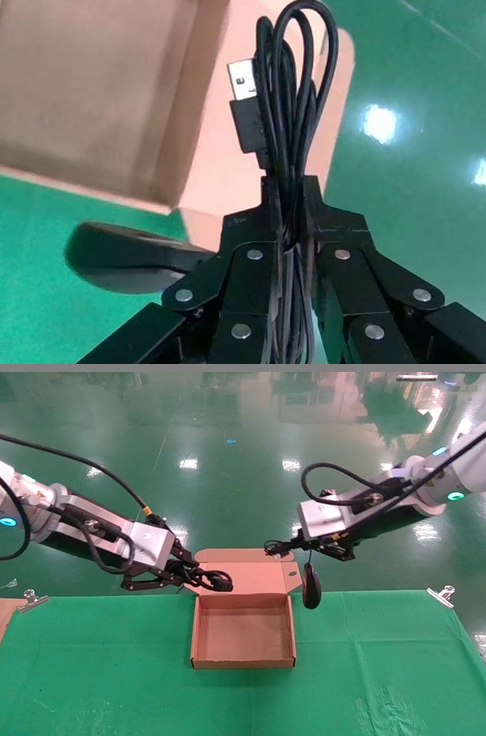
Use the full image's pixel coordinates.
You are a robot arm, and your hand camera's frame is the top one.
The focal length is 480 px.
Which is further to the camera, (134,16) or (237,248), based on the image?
(134,16)

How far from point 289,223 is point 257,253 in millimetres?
34

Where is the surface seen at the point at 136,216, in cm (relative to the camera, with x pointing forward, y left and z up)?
(46.9, 10.2, -3.3)

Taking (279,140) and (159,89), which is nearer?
(279,140)

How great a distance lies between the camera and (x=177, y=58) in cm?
48.1

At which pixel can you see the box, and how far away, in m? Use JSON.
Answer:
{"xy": [89, 52], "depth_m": 0.436}

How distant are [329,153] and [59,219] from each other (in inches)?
12.62

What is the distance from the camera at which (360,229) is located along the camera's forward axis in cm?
12.7

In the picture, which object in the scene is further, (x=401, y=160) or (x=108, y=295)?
(x=401, y=160)

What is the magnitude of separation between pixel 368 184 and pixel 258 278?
559 millimetres

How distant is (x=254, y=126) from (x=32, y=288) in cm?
34.8

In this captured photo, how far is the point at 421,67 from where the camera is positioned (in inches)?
26.86

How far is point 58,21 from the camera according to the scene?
422 mm

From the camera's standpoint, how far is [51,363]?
43.7 cm

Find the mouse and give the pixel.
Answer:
(121,258)

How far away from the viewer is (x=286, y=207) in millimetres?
150

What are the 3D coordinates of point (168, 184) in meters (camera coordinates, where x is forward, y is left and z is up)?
(0.459, 0.069, -0.002)

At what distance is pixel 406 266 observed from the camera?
69.5 cm

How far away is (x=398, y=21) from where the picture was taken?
652 millimetres
